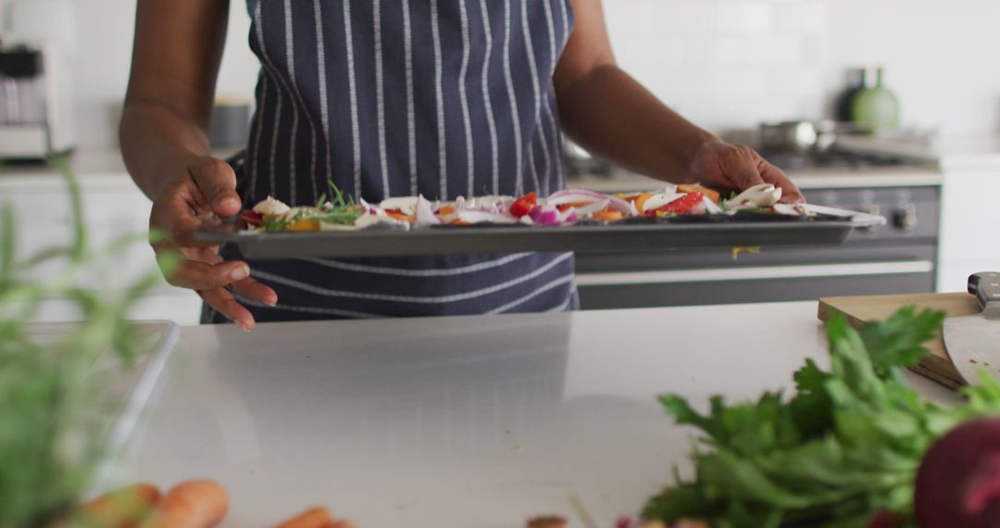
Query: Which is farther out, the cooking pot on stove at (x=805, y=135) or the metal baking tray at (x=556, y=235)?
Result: the cooking pot on stove
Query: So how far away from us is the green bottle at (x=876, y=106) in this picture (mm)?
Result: approx. 2305 mm
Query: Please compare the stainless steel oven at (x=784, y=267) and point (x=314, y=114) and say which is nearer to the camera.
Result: point (x=314, y=114)
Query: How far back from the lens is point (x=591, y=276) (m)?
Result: approx. 1.939 m
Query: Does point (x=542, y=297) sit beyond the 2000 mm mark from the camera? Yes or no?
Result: no
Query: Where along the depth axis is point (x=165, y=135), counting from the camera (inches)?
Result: approx. 50.1 in
